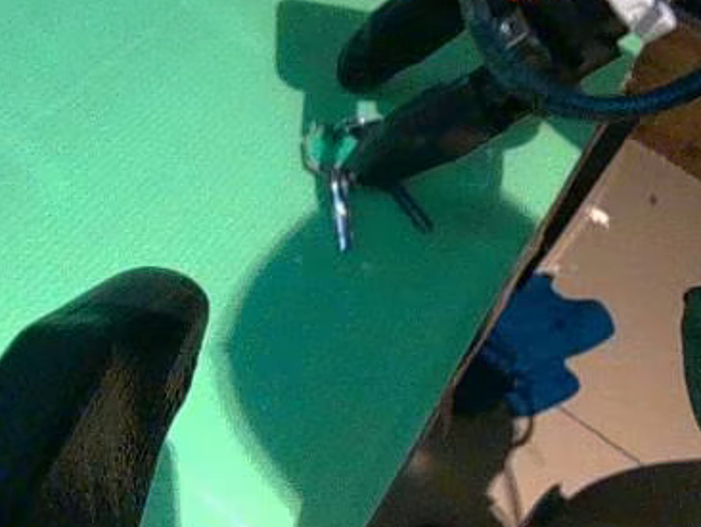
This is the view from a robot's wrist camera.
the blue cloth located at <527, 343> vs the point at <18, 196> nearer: point at <18, 196>
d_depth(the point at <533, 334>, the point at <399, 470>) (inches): 25
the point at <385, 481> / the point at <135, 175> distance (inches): 5
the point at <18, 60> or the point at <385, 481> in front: point at <385, 481>
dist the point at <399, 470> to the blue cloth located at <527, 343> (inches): 26
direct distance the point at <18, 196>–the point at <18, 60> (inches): 2
